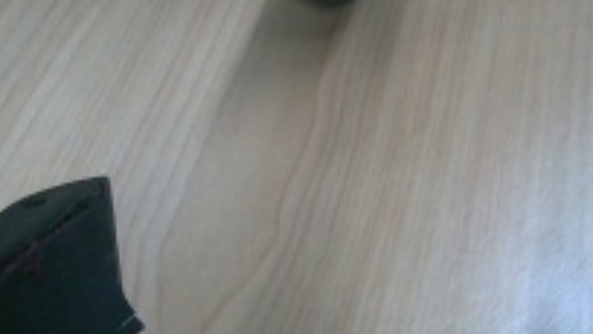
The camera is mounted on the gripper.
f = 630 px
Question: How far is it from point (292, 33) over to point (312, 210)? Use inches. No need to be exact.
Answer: 2 inches

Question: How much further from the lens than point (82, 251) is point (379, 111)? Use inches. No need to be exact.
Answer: 3 inches

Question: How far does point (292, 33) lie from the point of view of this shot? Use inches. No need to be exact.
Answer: 7 inches

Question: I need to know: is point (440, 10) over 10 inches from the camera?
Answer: no

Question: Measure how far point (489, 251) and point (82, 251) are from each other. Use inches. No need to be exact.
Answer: 3 inches

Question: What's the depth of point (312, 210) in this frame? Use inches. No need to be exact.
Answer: 6 inches

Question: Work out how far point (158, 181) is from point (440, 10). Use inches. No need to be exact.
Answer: 3 inches

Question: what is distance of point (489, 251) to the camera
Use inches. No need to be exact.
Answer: 5 inches

